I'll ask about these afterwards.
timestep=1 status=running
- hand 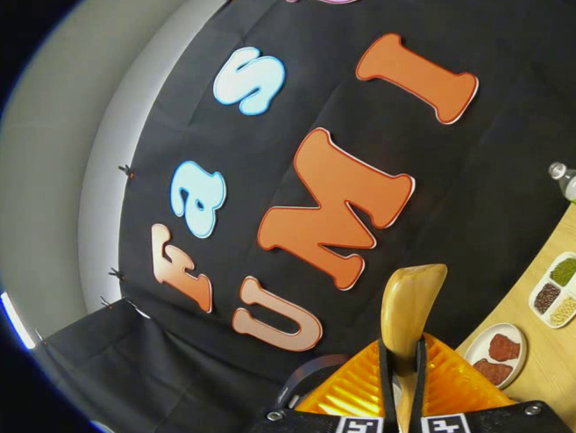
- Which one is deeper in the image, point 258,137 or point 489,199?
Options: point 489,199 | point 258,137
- point 258,137
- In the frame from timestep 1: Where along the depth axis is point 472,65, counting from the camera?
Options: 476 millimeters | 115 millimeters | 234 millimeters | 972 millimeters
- 476 millimeters
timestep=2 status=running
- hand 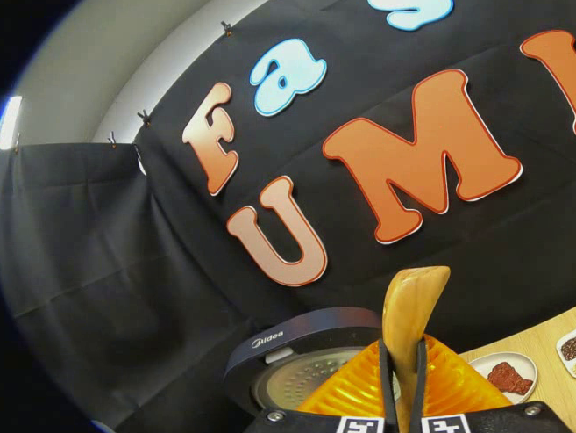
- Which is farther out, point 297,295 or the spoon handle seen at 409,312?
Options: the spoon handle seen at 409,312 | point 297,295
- point 297,295
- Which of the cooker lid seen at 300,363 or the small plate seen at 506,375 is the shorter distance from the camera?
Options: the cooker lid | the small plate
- the cooker lid
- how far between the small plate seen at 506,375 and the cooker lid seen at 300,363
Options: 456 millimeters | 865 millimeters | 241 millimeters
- 456 millimeters
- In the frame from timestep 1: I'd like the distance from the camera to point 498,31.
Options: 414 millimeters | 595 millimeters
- 414 millimeters
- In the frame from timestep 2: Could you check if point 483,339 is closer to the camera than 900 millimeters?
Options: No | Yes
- Yes
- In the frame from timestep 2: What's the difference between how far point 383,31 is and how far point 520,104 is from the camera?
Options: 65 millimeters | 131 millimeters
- 131 millimeters
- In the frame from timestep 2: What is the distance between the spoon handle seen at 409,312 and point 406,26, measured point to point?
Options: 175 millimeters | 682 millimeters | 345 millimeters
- 682 millimeters
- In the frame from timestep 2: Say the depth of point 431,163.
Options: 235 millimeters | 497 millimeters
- 497 millimeters
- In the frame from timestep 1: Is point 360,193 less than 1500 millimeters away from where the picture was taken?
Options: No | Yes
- Yes
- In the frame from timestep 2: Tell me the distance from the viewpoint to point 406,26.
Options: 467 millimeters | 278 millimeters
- 467 millimeters
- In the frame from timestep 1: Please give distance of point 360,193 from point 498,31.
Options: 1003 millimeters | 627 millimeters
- 627 millimeters
